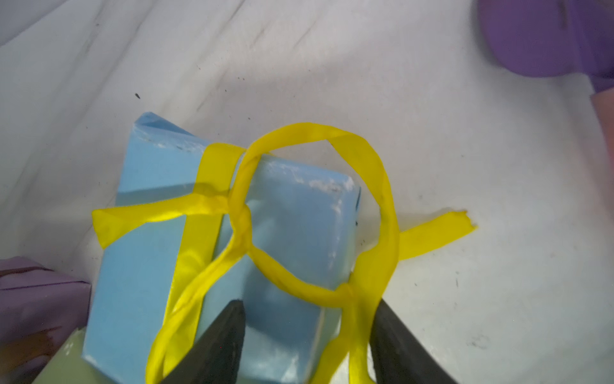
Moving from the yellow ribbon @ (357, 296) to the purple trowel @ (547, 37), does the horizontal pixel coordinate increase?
Yes.
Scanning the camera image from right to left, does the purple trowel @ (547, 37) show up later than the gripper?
No.
